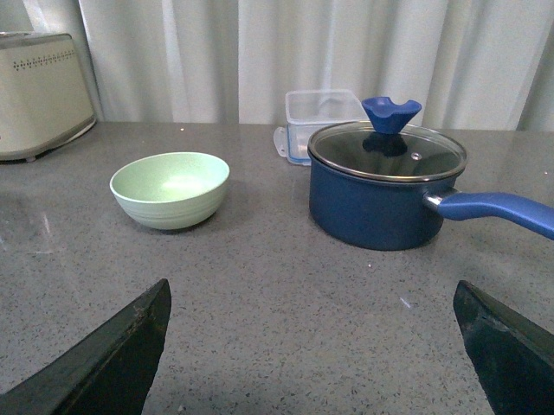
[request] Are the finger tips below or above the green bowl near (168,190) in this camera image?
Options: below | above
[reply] below
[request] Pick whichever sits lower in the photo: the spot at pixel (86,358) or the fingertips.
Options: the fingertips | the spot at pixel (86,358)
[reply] the spot at pixel (86,358)
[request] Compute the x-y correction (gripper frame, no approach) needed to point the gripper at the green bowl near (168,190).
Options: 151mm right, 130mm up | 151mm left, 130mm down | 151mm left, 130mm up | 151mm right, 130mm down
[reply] 151mm left, 130mm down
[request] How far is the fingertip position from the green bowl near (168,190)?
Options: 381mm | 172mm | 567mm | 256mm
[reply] 381mm
